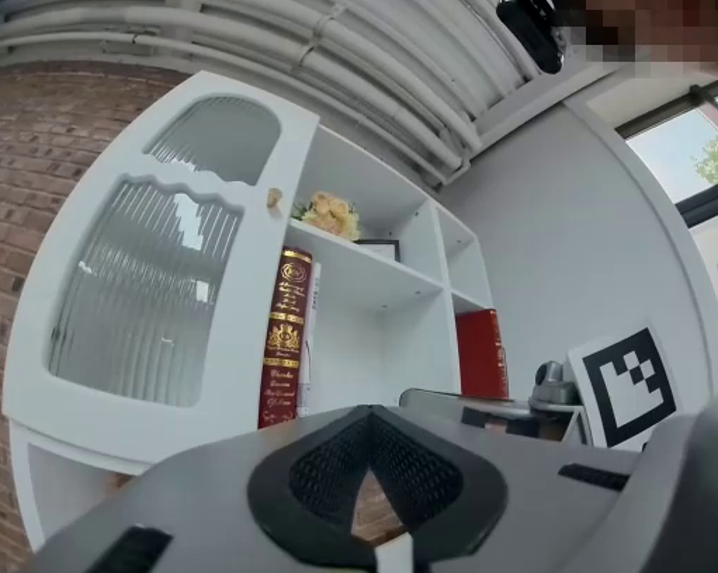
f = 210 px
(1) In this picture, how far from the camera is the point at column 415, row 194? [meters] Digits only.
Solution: 0.62
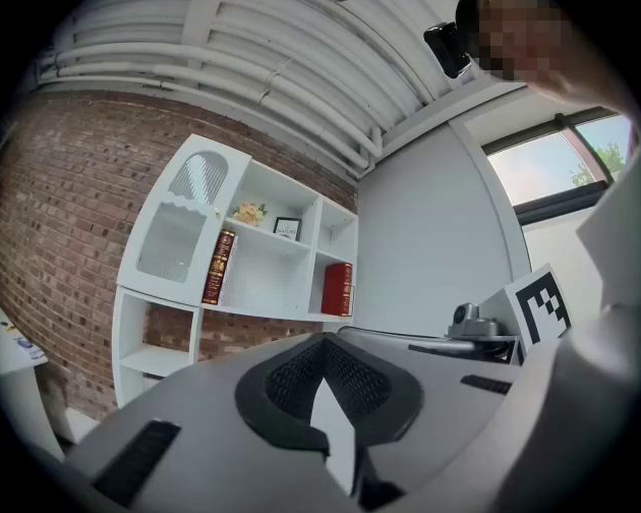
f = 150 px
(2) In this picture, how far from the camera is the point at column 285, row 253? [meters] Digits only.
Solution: 0.80
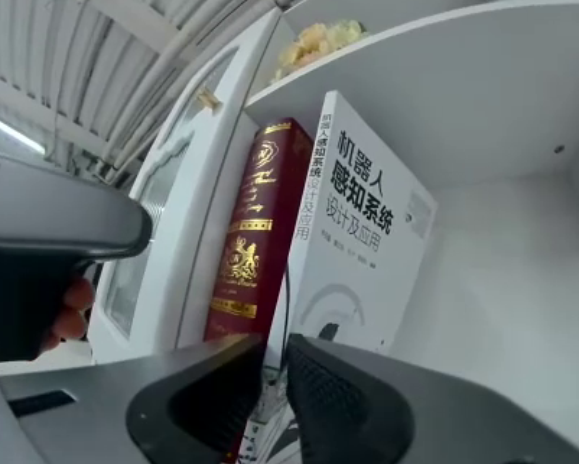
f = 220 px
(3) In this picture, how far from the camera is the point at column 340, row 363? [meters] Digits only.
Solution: 0.08
